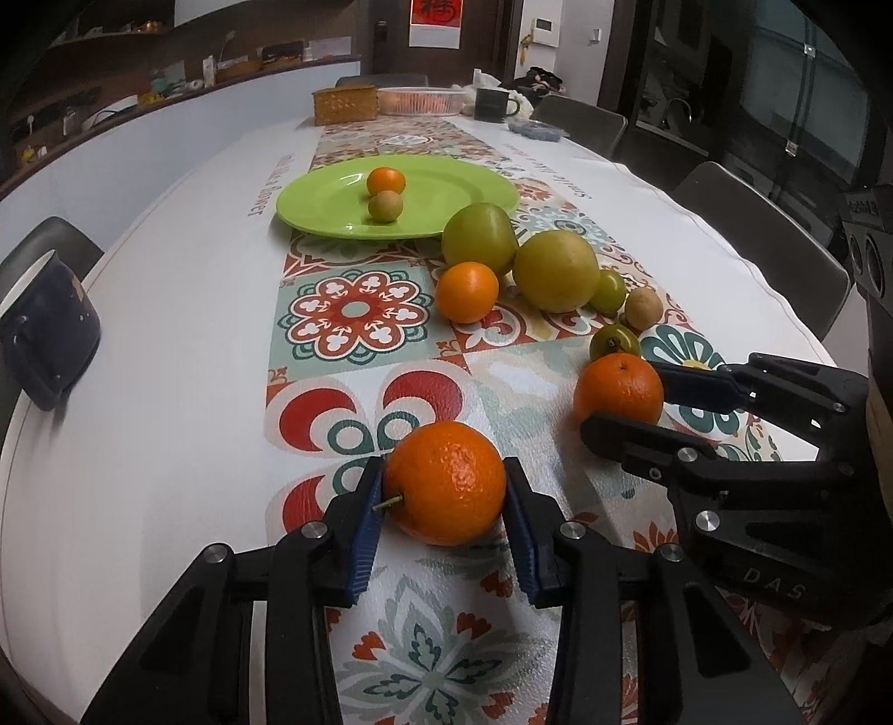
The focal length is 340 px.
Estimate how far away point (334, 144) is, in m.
0.48
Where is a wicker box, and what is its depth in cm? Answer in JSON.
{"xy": [345, 104], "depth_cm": 61.5}
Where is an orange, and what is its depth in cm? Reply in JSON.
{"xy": [447, 474], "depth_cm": 9.6}
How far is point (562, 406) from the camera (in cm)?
15.9
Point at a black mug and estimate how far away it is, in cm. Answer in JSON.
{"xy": [491, 101], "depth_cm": 66.6}
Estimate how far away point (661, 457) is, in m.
0.10
